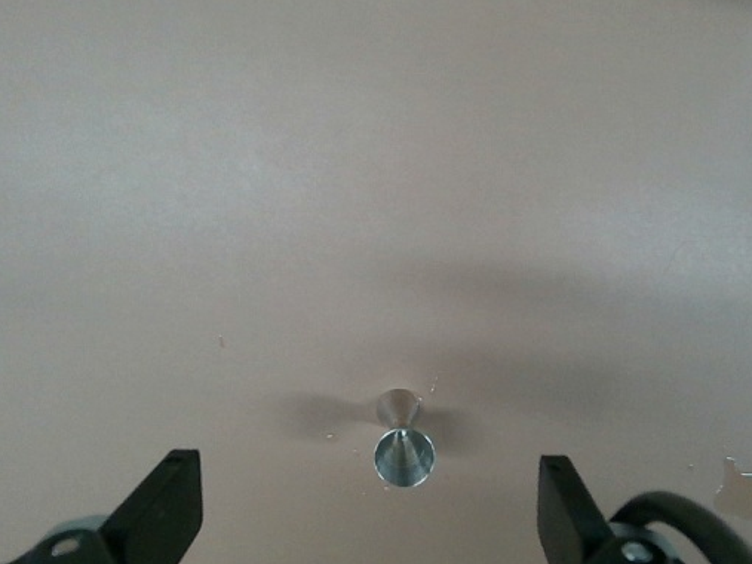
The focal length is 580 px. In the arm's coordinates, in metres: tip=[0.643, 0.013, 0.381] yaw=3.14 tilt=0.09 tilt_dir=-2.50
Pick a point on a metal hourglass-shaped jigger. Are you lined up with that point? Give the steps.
Metal hourglass-shaped jigger: at (404, 451)
Spot straight below the gripper: (369, 317)
Offset right in the image: about 0.026 m
Offset up in the image: about -0.101 m
Image right, in the arm's axes = (cos(yaw), sin(yaw)) = (cos(3.14), sin(3.14)) = (-1.000, 0.002)
Image up, in the arm's axes = (-sin(yaw), cos(yaw)) = (-0.002, -1.000)
Move = offset right * image right + offset up * image up = 0.026 * (-1.000, 0.002) + (-0.101) * (-0.002, -1.000) = (-0.026, 0.101) m
Goal = tip + move = (0.643, 0.013) + (-0.026, 0.101) = (0.617, 0.114) m
Length of the move = sqrt((-0.026)^2 + 0.101^2) = 0.104 m
Lined up (within 0.02 m)? 0.104 >= 0.02, so no
